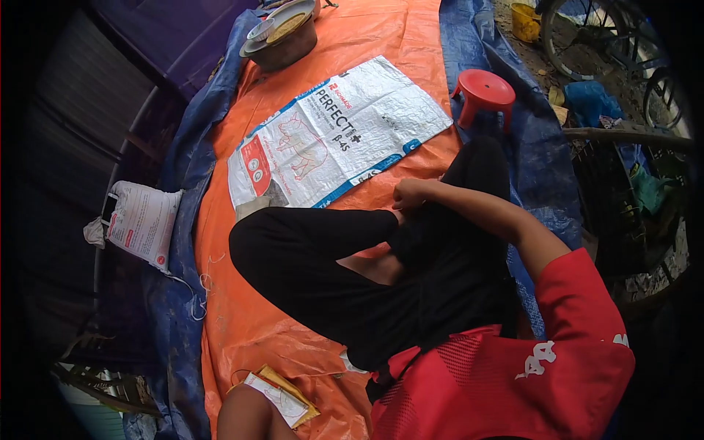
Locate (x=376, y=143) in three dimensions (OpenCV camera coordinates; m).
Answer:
(0.055, -0.237, 0.747)

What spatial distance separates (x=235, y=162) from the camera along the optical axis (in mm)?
854

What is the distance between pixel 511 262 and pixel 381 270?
1.085ft

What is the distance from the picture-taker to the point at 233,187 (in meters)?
0.816

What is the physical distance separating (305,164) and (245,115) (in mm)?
568

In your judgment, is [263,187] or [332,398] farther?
[263,187]

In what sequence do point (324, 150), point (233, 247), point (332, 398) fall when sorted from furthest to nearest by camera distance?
1. point (324, 150)
2. point (332, 398)
3. point (233, 247)

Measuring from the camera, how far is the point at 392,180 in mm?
706

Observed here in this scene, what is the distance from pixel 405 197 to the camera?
0.544 meters

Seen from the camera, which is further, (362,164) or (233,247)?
(362,164)

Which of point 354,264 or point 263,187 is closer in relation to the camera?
point 354,264

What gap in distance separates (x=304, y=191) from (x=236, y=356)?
682mm

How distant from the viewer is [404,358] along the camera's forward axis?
34.9 cm

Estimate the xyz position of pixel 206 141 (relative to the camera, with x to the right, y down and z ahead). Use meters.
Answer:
(-0.799, -0.368, 0.932)

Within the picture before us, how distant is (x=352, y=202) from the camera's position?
72.4cm

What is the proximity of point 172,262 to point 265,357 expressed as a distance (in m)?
0.705

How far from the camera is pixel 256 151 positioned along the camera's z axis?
838 mm

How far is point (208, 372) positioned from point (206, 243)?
56.3 centimetres

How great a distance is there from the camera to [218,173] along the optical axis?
919 millimetres

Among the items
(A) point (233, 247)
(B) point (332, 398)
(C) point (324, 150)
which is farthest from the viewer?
(C) point (324, 150)

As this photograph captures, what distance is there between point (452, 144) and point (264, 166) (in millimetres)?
698

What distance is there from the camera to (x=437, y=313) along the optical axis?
0.376m

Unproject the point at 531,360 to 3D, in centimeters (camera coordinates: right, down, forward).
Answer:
(17.3, 15.0, 14.0)
